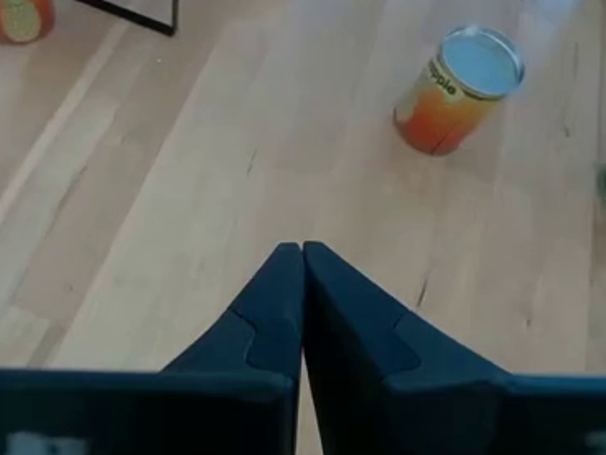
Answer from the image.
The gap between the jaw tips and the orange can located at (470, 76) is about 34 centimeters.
